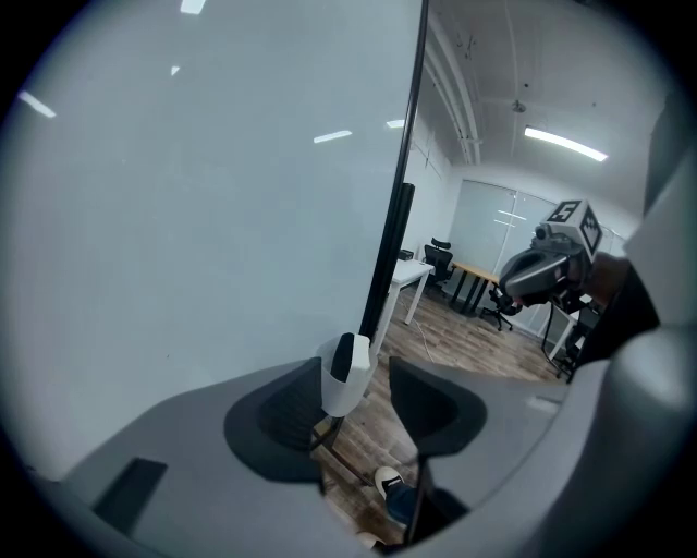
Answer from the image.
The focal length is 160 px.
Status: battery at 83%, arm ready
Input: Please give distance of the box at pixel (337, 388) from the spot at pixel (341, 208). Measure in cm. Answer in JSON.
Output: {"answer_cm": 19.6}
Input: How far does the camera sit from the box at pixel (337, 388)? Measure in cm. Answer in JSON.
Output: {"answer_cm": 17.1}
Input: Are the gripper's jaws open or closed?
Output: The gripper's jaws are open.
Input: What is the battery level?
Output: 83%
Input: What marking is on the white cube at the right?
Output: a black and white square tag
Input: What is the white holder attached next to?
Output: the whiteboard's edge
